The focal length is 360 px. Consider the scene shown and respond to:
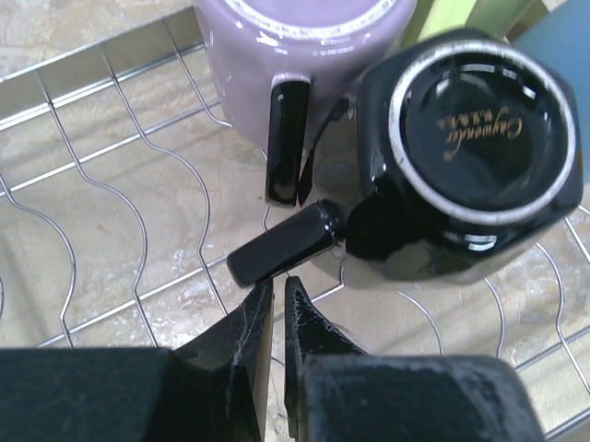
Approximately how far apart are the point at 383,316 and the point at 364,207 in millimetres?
156

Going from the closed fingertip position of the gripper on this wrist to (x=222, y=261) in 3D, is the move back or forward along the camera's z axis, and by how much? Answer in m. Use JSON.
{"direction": "forward", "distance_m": 0.087}

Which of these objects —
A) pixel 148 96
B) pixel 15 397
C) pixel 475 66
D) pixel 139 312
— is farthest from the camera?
pixel 148 96

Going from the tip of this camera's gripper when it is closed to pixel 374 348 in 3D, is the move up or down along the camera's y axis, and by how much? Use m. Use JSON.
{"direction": "down", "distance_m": 0.056}

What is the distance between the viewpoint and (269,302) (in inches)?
4.57

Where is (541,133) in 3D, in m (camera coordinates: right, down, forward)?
(0.059, -0.022, 0.086)

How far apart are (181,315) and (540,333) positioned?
23.9 centimetres

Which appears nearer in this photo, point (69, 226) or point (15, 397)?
point (15, 397)

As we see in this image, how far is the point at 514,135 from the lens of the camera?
0.285ft

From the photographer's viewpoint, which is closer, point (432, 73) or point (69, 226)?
point (432, 73)

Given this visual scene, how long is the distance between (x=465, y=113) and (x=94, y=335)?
0.24 m

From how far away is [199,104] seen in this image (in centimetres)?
25.0

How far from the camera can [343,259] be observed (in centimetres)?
12.9

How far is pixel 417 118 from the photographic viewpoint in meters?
0.09

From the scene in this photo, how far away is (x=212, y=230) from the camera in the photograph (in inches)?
9.36

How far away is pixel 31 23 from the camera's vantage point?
255 millimetres

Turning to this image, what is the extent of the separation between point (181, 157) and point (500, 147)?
0.20 metres

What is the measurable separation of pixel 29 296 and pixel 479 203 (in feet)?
0.86

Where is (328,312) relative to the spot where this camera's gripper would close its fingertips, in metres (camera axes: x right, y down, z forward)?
(0.027, 0.033, 0.086)

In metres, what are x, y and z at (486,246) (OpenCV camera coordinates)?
(0.046, 0.005, 0.087)

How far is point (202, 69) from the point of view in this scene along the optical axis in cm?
25.4

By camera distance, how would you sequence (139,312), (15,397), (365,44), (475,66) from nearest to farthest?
(15,397), (475,66), (365,44), (139,312)

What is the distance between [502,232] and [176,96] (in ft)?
0.76

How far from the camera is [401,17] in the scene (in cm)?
12.1

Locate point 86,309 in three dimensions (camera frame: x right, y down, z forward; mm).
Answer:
(-136, 55, 226)

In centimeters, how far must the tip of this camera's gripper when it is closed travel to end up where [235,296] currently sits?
9.3
